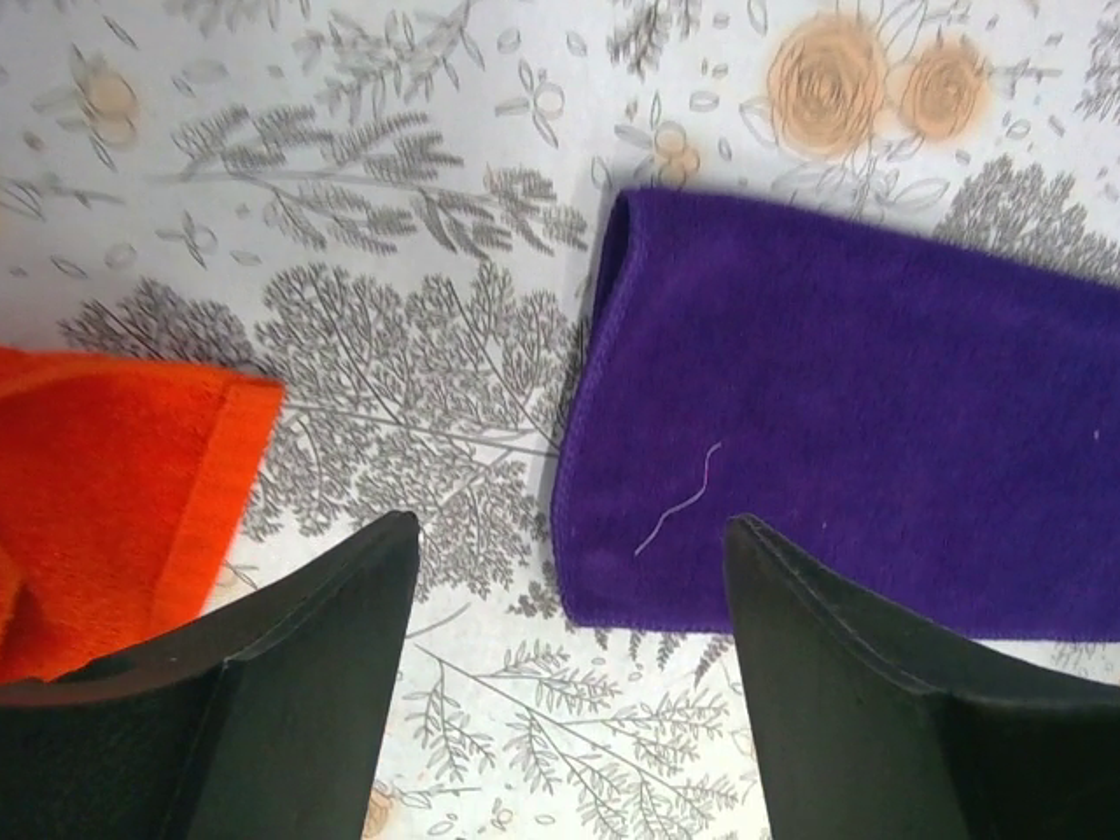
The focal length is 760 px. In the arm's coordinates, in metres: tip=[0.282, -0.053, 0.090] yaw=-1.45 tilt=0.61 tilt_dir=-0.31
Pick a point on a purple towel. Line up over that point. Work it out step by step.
Purple towel: at (1024, 438)
Where the gripper would land: (495, 405)
Error right in the image ≈ 0.196 m
Error up in the image ≈ -0.026 m
Image right, in the arm's axes = (cos(yaw), sin(yaw)) = (cos(-1.45), sin(-1.45)) = (0.121, -0.993)
Image up, in the arm's axes = (-sin(yaw), cos(yaw)) = (0.993, 0.121)
Move = error right · image right + error up · image up = 0.196 · (0.121, -0.993) + (-0.026) · (0.993, 0.121) = (-0.002, -0.198) m
New position = tip + move = (0.282, -0.053) + (-0.002, -0.198) = (0.280, -0.251) m
Distance to move = √((-0.002)² + (-0.198)²) = 0.198 m
Lined up already (within 0.02 m)? 0.198 ≥ 0.02, so no
